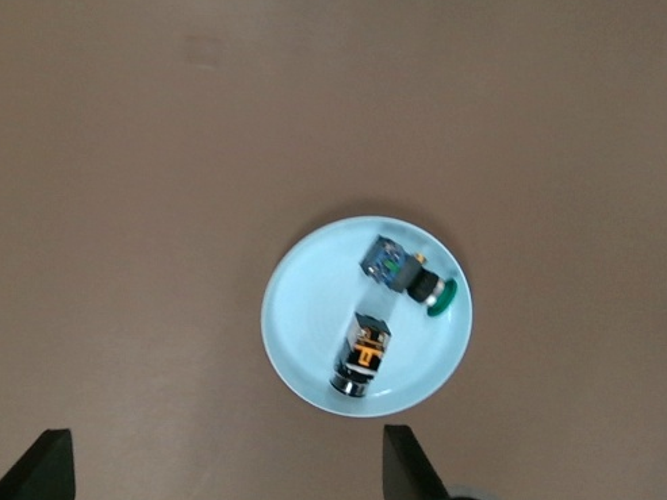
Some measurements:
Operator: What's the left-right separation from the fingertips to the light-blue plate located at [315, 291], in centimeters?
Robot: The off-center distance of the light-blue plate located at [315, 291] from the gripper centerline is 5.6 cm right.
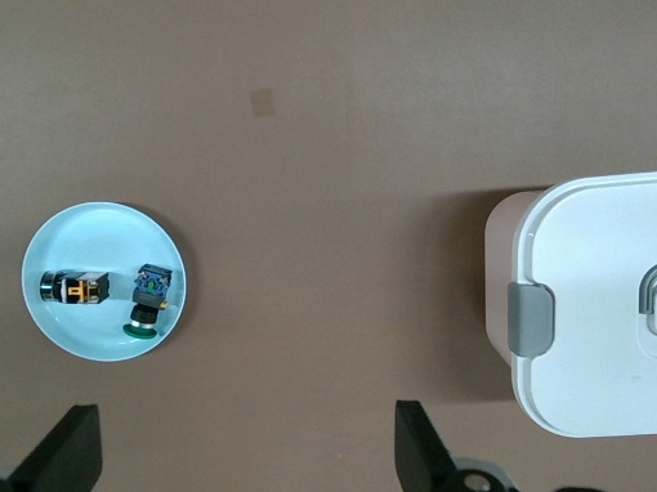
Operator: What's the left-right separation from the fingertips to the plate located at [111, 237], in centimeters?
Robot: The off-center distance of the plate located at [111, 237] from the gripper centerline is 18.6 cm left.
